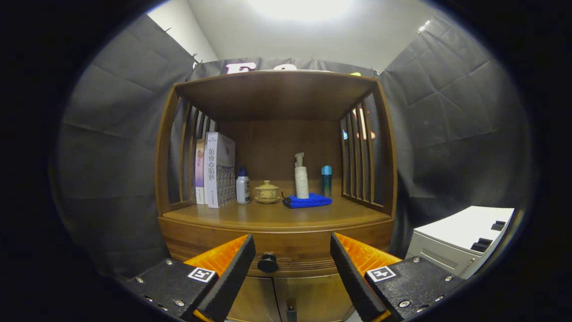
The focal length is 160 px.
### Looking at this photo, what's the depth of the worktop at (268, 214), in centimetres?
Maybe 38.5 centimetres.

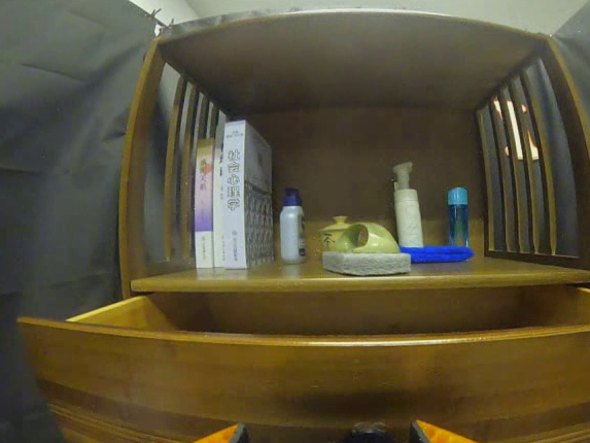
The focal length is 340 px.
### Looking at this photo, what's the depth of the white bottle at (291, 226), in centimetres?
Maybe 54.7 centimetres.

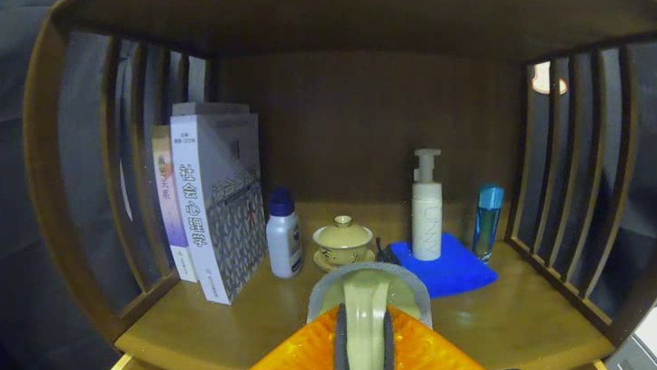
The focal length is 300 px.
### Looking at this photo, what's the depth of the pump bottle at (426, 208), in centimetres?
Maybe 38.5 centimetres.

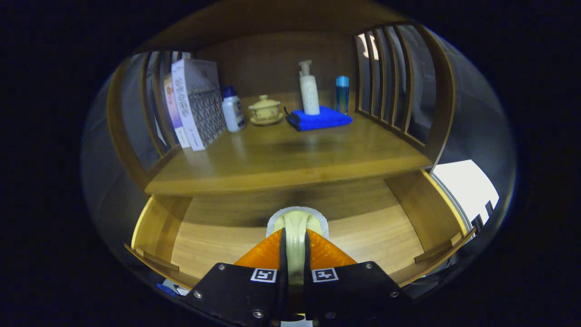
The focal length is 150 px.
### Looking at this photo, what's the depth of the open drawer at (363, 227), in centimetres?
Maybe 21.6 centimetres.

